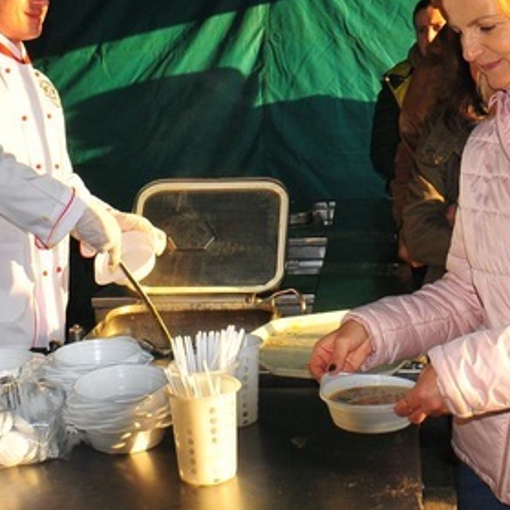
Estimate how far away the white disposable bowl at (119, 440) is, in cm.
183.7
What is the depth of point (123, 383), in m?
1.901
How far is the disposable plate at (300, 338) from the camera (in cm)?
252.1
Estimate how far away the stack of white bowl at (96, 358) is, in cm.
203.7
